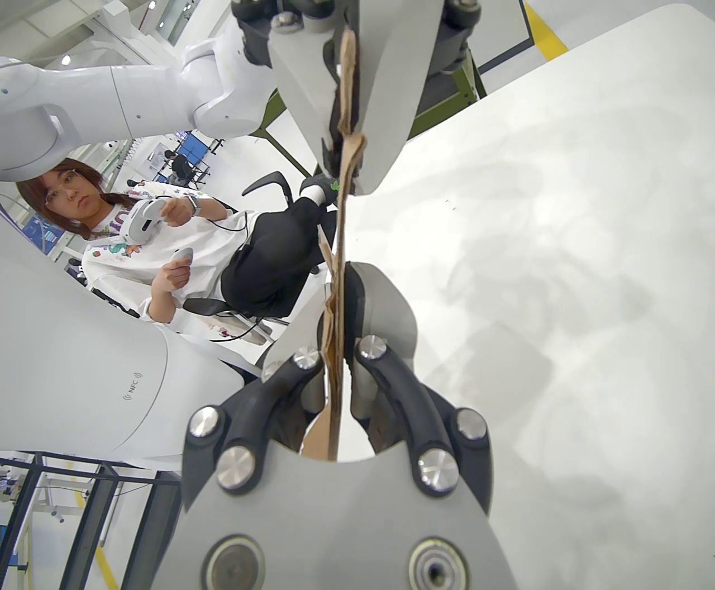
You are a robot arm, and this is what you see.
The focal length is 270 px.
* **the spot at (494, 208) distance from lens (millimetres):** 328
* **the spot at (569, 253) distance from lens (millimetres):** 250
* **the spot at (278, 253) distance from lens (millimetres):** 620
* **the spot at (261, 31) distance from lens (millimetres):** 87
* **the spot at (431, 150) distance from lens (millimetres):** 458
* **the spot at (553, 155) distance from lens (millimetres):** 302
